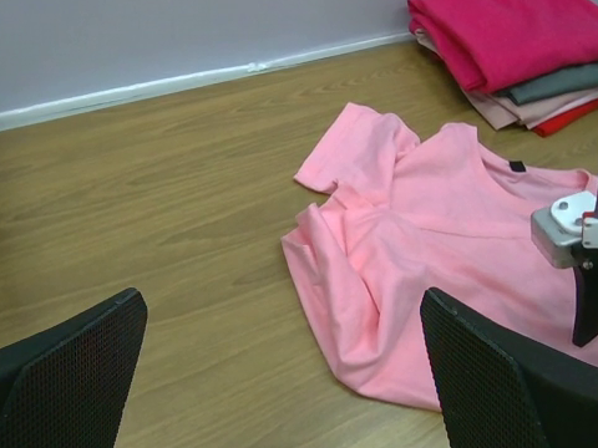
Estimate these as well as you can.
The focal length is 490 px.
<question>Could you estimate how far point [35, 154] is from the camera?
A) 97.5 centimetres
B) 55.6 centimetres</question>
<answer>B)</answer>
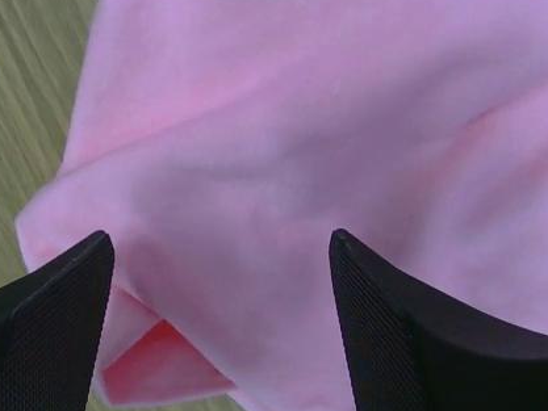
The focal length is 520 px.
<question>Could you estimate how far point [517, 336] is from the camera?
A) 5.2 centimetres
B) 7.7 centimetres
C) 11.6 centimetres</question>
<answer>B)</answer>
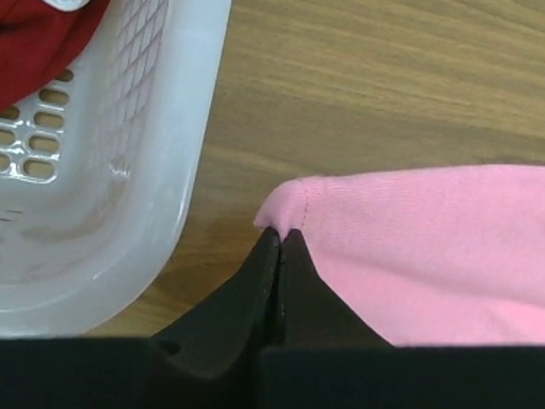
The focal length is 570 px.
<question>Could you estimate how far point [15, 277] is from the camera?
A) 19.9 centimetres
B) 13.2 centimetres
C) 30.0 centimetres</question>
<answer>B)</answer>
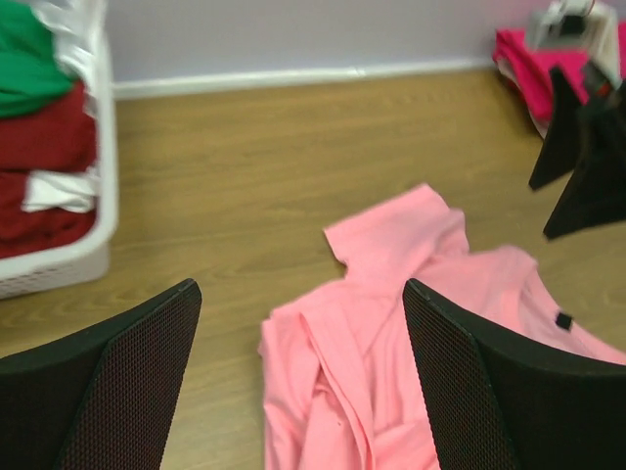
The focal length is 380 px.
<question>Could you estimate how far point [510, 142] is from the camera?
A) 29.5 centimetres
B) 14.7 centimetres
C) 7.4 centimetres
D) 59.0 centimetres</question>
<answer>D)</answer>
